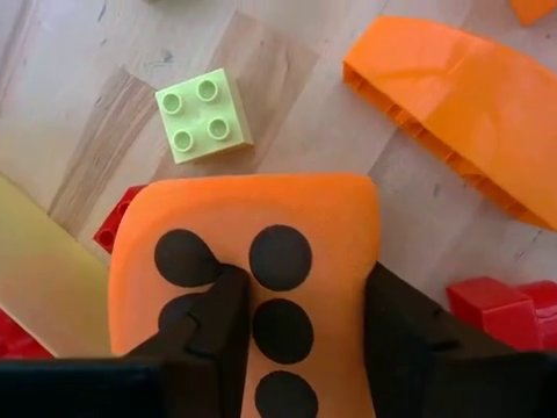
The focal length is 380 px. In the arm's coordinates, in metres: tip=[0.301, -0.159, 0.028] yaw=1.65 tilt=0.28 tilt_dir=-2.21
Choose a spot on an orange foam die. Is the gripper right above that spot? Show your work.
Orange foam die: pixel (243, 250)
Where the gripper would land: (297, 278)
Offset right in the image ≈ -0.011 m
Offset up in the image ≈ 0.012 m
Image right, in the arm's axes = (cos(yaw), sin(yaw)) = (cos(1.65), sin(1.65)) = (-0.079, 0.997)
Image up, in the arm's axes = (-sin(yaw), cos(yaw)) = (-0.997, -0.079)
Move = offset right × image right + offset up × image up = -0.011 × (-0.079, 0.997) + 0.012 × (-0.997, -0.079) = (-0.011, -0.012) m
Goal = tip + move = (0.301, -0.159) + (-0.011, -0.012) = (0.290, -0.171) m
Distance to move = √((-0.011)² + (-0.012)²) = 0.016 m
Lined up (within 0.02 m)? 0.016 < 0.02, so yes
